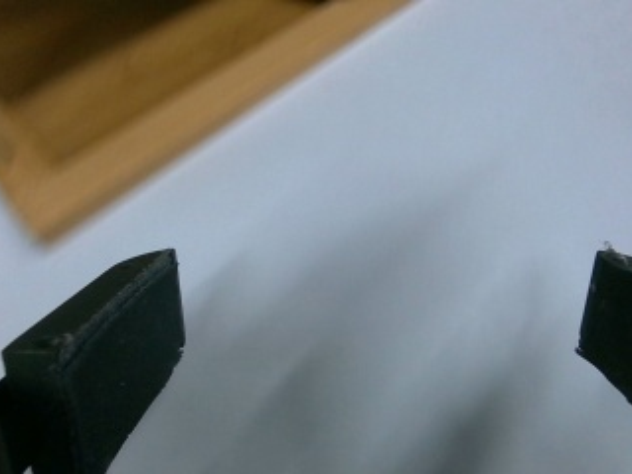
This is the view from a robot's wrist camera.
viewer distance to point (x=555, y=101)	7.0 in
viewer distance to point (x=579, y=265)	5.6 in
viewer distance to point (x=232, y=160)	6.9 in
